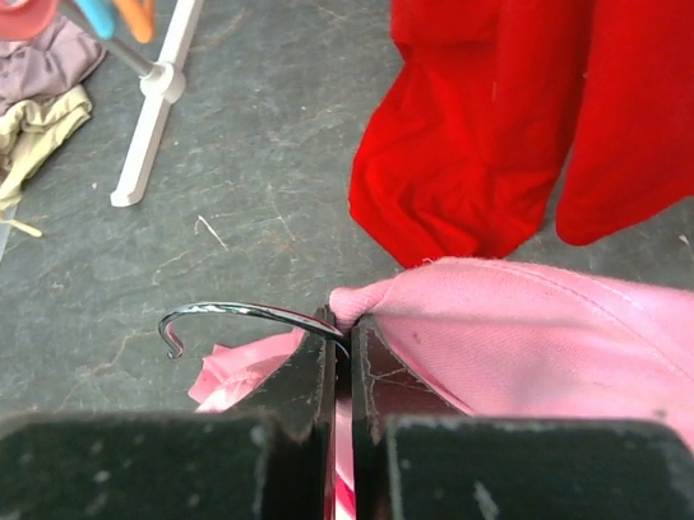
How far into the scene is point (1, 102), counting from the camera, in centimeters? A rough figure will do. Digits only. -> 72
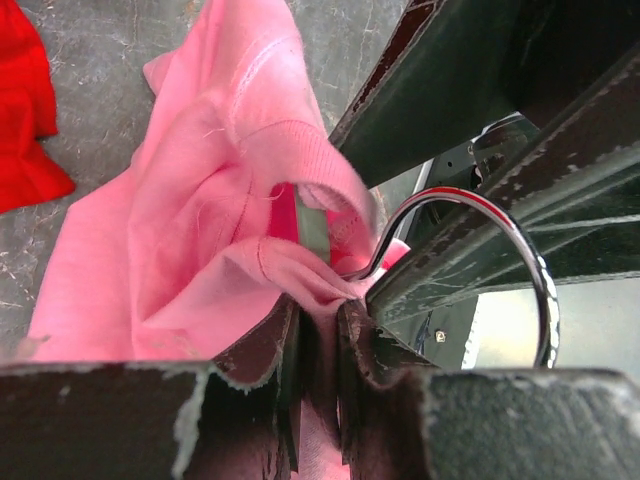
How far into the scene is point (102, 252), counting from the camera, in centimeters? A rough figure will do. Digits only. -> 27
